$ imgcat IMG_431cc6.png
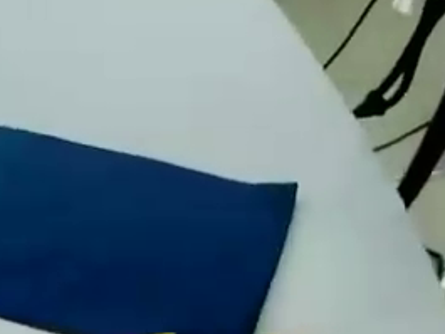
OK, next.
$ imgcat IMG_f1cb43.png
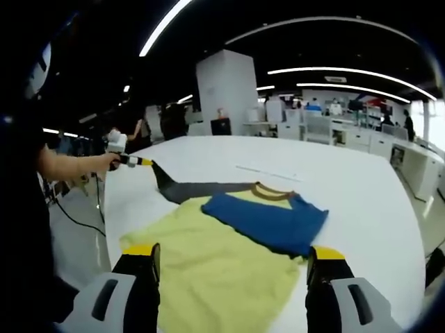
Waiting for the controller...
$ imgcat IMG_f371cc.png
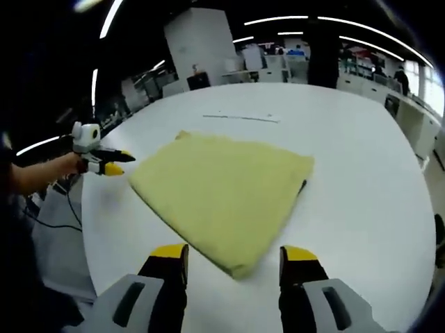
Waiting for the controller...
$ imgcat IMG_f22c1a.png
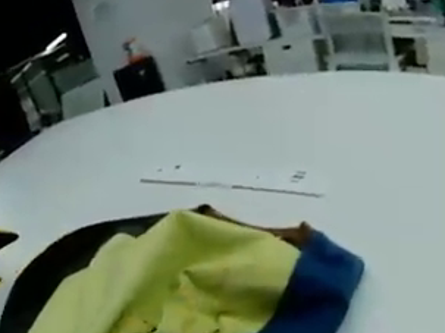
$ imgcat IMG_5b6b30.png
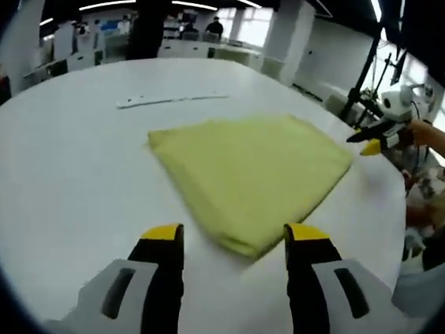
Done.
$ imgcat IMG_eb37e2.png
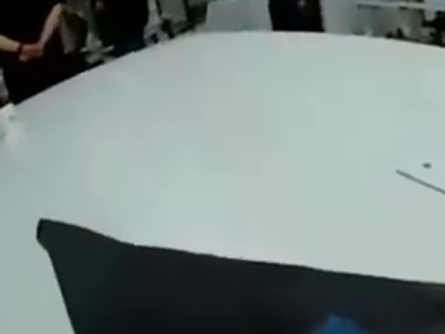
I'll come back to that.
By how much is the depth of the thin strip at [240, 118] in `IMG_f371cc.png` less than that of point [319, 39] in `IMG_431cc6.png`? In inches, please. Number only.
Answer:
51.6
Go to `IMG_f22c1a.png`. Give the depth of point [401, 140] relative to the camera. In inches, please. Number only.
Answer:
15.4
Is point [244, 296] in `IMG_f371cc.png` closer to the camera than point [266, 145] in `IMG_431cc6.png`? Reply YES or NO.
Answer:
YES
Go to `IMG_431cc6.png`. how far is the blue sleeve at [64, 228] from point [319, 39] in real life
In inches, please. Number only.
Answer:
71.6
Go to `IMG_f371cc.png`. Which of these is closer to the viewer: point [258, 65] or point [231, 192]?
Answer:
point [231, 192]
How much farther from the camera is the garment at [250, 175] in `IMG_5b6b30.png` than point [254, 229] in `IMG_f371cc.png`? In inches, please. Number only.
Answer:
2.1
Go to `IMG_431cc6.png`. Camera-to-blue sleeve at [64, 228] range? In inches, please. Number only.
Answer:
6.3
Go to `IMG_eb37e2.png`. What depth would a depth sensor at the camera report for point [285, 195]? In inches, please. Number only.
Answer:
13.4
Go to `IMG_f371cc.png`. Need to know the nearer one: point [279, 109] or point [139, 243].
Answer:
point [139, 243]
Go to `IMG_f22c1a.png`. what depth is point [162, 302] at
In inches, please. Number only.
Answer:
8.0
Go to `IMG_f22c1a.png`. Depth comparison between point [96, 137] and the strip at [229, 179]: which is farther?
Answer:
point [96, 137]
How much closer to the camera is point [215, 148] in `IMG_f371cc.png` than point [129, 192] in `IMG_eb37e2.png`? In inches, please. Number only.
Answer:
3.9
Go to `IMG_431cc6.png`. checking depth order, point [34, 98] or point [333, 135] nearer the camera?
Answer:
point [333, 135]
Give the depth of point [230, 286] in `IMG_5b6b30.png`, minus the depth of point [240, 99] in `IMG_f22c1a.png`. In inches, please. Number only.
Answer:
-26.0
